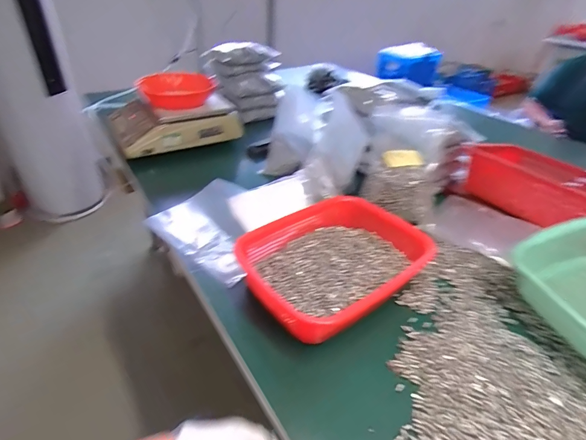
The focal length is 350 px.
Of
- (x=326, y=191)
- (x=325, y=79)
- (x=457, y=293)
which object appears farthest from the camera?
(x=325, y=79)

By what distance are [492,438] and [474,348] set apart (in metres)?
0.122

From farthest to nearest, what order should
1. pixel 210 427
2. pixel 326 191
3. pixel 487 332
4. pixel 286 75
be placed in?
pixel 286 75, pixel 326 191, pixel 487 332, pixel 210 427

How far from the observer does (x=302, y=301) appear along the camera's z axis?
0.510 m

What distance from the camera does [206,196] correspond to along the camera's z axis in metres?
0.780

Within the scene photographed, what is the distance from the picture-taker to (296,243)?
60.9cm

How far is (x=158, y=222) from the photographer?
0.694 meters

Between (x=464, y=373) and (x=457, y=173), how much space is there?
19.06 inches

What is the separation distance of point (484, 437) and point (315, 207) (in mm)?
392

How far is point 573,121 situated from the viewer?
165.1 cm

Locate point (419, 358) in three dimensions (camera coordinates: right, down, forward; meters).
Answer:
(0.164, 0.182, 0.471)

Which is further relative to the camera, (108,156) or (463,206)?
(108,156)

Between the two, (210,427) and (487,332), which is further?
(487,332)

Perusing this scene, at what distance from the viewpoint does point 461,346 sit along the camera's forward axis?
49.2cm

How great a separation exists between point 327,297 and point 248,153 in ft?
1.824

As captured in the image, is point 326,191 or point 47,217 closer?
point 326,191

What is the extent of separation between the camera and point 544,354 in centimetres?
49.2

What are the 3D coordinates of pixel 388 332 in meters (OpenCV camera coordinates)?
(0.133, 0.158, 0.503)

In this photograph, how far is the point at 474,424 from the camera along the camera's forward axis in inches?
15.81

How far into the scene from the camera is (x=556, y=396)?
0.440m

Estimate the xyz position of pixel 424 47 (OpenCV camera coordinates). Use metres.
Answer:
(0.873, -1.160, 2.405)

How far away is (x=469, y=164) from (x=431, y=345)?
1.525 ft

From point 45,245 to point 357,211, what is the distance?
222.2 centimetres
